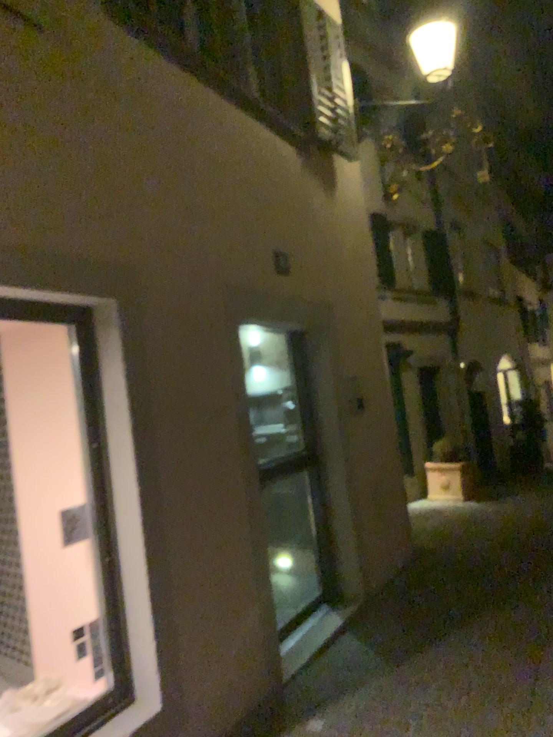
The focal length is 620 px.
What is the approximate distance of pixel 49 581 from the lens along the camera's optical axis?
9.13ft

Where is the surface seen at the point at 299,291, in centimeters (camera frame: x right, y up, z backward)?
(17, 49, -438)

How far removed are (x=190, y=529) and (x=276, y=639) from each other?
4.40 ft

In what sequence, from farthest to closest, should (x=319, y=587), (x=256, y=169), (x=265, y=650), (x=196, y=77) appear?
(x=319, y=587) → (x=256, y=169) → (x=196, y=77) → (x=265, y=650)

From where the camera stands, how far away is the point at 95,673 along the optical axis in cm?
267

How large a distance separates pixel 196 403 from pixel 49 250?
1066mm

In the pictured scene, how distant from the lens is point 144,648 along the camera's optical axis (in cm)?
262

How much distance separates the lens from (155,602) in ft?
8.63

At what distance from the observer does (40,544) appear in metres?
2.79

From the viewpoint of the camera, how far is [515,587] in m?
4.70

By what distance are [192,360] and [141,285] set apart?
49cm

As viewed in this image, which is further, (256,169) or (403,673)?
(256,169)

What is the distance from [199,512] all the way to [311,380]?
2.00 metres

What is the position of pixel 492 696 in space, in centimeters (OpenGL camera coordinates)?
(110, -170, -314)

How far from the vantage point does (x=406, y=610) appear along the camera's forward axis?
4441 millimetres

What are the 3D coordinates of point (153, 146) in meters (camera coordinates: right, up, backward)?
(-0.59, 1.03, -3.01)

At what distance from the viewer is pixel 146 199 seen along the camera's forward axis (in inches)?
115

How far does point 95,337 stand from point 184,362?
48 cm

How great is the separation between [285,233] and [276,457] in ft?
5.48

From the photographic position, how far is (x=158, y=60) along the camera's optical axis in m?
3.18

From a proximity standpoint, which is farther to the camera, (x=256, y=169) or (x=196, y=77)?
(x=256, y=169)

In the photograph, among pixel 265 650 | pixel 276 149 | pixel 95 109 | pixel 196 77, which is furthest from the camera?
pixel 276 149

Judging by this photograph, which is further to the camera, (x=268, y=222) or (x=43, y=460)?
(x=268, y=222)
